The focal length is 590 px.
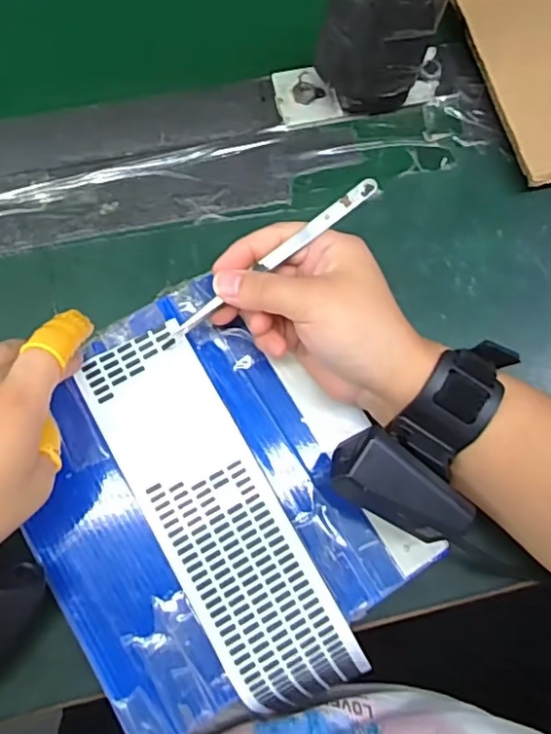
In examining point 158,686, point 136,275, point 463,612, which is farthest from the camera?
point 463,612

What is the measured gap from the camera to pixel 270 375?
33.8cm

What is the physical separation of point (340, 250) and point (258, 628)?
0.653 ft

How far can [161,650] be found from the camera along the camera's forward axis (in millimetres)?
302

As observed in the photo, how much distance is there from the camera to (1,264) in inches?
13.76

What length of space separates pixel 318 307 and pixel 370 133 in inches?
6.58

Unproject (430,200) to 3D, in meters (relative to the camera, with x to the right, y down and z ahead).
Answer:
(0.099, -0.107, 0.374)

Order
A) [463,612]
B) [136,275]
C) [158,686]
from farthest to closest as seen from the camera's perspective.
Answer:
[463,612], [136,275], [158,686]

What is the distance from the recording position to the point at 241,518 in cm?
31.7

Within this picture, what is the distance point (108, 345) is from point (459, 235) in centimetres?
22.5

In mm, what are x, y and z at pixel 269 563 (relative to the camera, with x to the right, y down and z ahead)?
(-3, 105, 312)

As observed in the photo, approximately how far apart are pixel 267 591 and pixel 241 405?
100 mm

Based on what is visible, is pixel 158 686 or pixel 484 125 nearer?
pixel 158 686

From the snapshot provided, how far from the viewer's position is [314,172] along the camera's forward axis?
1.220ft

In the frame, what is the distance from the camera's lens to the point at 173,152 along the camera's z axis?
1.216 ft

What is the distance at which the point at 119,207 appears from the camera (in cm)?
36.0

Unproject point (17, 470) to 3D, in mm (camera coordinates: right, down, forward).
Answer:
(-108, 43, 246)

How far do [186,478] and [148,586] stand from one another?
0.194ft

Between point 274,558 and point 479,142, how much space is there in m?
0.292

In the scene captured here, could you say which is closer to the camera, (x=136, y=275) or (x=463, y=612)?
(x=136, y=275)

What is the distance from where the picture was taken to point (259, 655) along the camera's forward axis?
301 mm

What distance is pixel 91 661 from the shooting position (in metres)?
0.300

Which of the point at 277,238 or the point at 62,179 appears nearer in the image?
the point at 277,238
